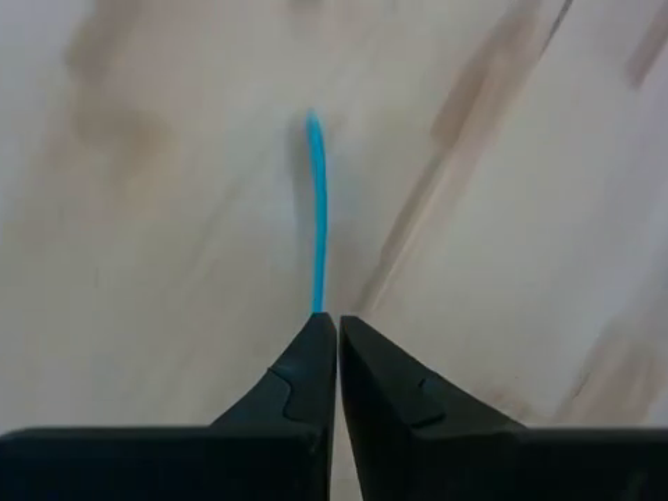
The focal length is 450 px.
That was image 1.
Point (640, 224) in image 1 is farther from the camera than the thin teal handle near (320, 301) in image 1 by 3.9 cm.
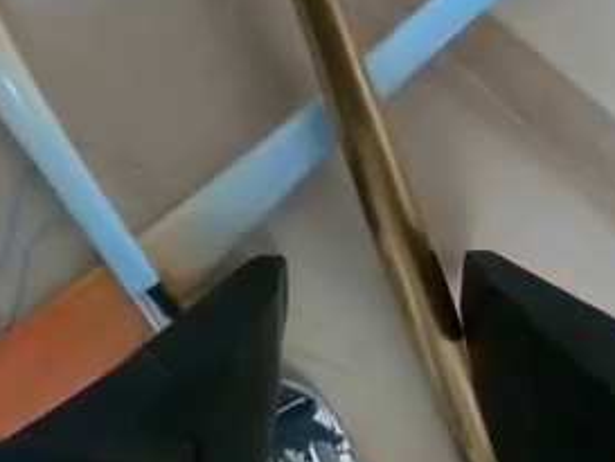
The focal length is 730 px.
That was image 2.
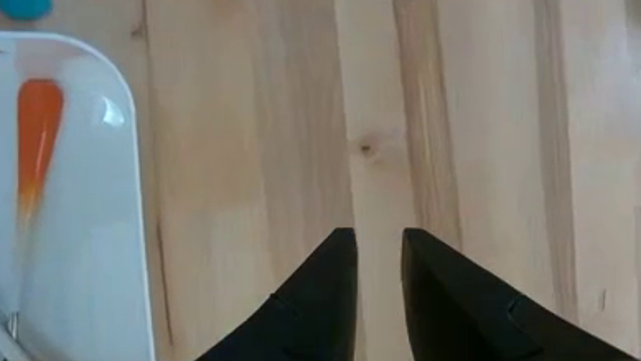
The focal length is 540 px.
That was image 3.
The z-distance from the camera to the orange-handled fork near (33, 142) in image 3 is 23.0 cm.
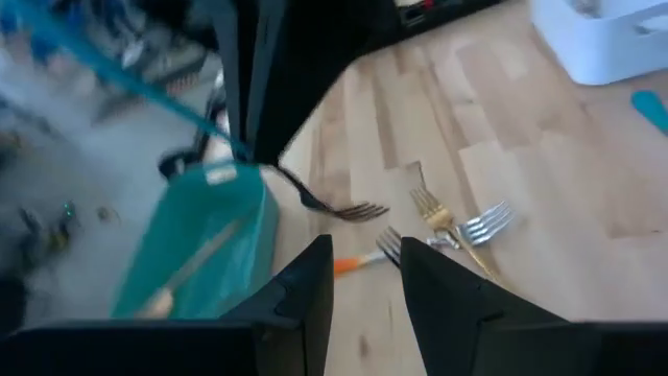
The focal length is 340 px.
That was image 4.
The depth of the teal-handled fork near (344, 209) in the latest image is 40.1 cm.
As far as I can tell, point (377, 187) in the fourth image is 40.1 cm from the camera.
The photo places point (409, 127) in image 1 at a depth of 16.0 cm.
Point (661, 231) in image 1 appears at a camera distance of 19.9 cm.
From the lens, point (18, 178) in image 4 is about 368.6 cm away.
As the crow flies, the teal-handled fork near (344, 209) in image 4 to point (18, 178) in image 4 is 481.9 cm.
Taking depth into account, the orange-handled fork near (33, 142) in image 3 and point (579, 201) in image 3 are 28.3 cm apart.
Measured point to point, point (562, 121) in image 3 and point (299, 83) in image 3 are 15.3 cm apart.
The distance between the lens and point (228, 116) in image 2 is 9.1 cm.
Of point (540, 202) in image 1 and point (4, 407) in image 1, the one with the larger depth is point (540, 202) in image 1.
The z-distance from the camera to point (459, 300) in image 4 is 6.5 cm.
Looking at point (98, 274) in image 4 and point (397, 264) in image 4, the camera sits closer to point (397, 264) in image 4.
